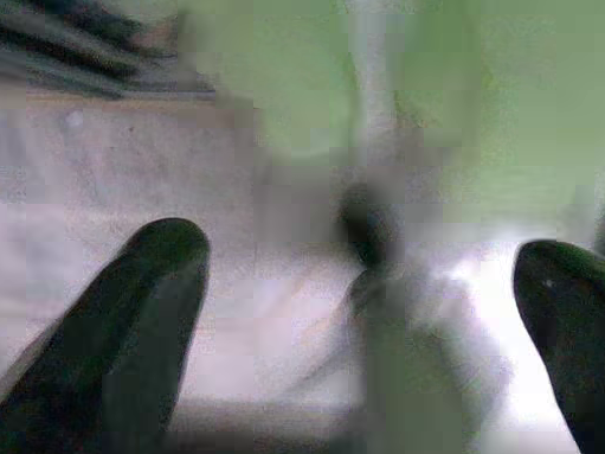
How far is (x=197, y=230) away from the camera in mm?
103

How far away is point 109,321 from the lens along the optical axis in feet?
0.22

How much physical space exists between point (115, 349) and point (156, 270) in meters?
0.02

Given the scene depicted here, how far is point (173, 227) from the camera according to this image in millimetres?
97

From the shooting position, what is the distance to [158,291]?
7.3 centimetres

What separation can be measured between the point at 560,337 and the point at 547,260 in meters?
0.01

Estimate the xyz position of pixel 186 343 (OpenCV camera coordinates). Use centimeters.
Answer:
(-2.2, 2.2, 9.3)

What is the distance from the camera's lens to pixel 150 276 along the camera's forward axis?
75 millimetres

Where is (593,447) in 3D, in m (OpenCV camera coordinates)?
(0.046, 0.035, 0.073)

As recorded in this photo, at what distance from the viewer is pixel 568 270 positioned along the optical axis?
79 millimetres

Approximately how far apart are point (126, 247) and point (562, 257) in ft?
0.26

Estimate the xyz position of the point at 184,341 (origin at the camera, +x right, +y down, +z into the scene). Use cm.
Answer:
(-2.2, 2.1, 9.0)

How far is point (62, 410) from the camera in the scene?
0.06m

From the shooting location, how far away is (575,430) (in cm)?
7.9

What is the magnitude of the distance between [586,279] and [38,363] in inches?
3.13

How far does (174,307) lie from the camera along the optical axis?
0.08 metres
